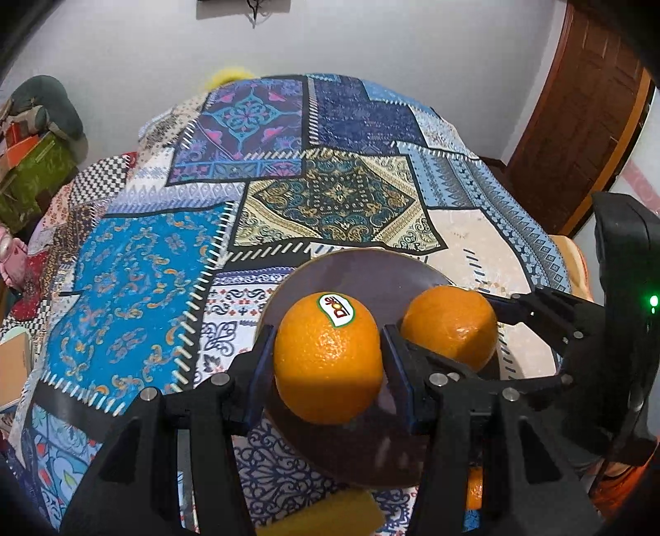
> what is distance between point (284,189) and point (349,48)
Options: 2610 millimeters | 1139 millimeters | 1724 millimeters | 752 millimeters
1139 millimeters
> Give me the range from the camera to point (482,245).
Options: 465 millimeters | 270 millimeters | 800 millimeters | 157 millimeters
270 millimeters
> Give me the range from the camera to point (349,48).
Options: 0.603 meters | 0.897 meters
0.897 meters
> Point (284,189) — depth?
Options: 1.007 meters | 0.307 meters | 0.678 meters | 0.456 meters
0.307 meters
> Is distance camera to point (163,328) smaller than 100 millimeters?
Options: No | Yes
No
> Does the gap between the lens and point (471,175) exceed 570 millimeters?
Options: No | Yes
No
